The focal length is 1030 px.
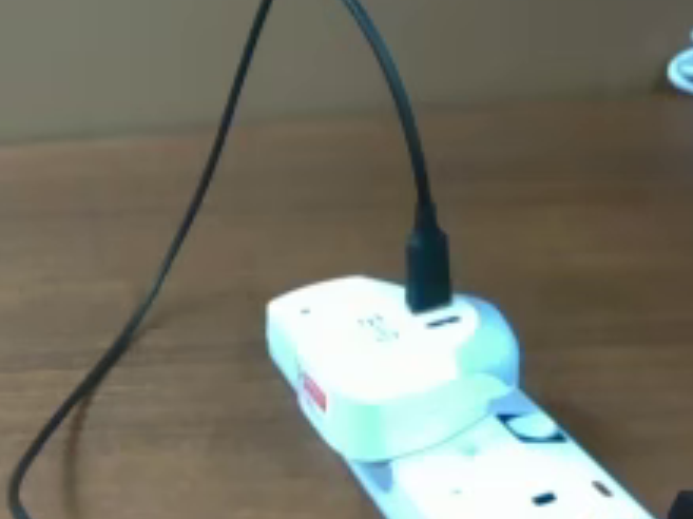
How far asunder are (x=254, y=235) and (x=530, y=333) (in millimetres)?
142

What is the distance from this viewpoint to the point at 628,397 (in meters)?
0.407

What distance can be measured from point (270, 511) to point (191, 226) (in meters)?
0.200

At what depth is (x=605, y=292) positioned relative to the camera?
0.468m

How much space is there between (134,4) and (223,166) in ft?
0.362

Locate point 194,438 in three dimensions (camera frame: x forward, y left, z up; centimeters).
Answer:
(38.3, 5.7, -6.6)

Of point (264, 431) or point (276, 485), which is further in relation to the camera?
point (264, 431)

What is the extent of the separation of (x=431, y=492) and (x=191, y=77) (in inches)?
14.06

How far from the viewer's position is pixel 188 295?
0.464 metres

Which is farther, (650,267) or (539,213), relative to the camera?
(539,213)

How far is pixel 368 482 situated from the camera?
35.6 centimetres

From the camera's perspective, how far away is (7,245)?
0.503m

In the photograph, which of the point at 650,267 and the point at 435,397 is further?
the point at 650,267

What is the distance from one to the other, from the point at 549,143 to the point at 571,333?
0.180 m

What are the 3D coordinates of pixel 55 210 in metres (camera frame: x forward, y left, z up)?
(0.532, 0.155, 0.025)

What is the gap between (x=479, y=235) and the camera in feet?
1.665

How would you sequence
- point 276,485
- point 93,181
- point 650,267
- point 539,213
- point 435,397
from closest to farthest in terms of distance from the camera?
point 435,397
point 276,485
point 650,267
point 539,213
point 93,181

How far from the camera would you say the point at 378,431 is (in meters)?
0.330

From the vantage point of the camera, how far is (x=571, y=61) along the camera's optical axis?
651 millimetres

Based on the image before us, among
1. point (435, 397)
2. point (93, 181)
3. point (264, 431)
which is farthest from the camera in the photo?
point (93, 181)

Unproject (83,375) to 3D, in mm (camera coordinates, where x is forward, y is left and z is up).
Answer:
(413, 107, -47)

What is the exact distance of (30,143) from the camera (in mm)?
608

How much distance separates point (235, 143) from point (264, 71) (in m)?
0.053
